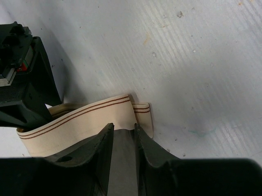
The approach depth from the fingertips to the pale beige waistband located at (82, 118) is about 0.014 m.
To reach the pale beige waistband located at (82, 118), the hand has to go left.
